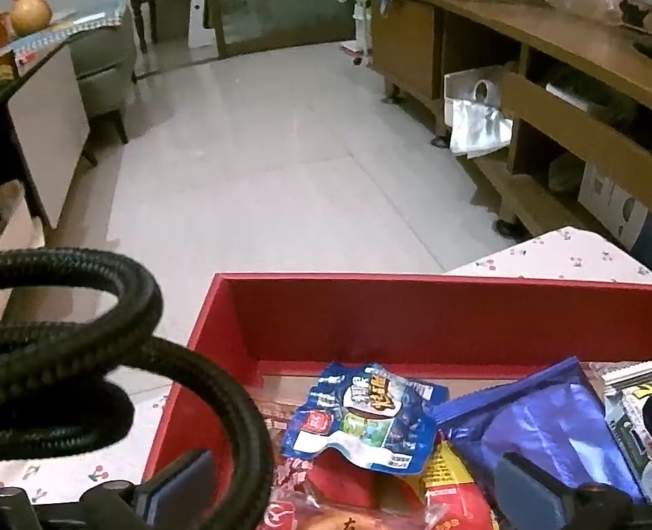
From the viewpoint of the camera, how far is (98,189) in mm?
1222

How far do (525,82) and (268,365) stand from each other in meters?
0.60

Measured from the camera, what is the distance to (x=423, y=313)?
10.50 inches

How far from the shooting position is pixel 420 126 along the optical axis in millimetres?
1360

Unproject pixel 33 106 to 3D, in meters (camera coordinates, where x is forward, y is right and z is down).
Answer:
(0.833, -0.571, -0.330)

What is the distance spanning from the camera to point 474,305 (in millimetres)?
260

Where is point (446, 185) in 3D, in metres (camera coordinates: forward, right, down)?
(1.069, 0.260, -0.179)

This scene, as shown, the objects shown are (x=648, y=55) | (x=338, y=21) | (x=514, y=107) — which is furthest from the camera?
(x=338, y=21)

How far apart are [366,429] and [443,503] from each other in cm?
5.1

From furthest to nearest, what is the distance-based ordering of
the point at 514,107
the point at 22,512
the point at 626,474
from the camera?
the point at 514,107, the point at 626,474, the point at 22,512

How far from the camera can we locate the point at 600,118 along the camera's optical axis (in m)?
0.55

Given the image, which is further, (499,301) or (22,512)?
(499,301)

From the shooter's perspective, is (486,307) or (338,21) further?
(338,21)

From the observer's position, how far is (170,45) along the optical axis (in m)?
2.84

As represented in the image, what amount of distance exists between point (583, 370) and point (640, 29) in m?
0.92

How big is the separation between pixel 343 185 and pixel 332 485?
0.94 metres

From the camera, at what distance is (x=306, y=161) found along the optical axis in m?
1.22

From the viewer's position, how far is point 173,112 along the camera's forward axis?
1667 mm

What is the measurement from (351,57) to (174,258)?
59.62 inches

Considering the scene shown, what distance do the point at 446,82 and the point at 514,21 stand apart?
272 millimetres

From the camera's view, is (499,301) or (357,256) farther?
(357,256)

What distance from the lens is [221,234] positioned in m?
0.98

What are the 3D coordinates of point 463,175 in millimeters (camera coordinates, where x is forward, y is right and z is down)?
(1098, 306, -208)
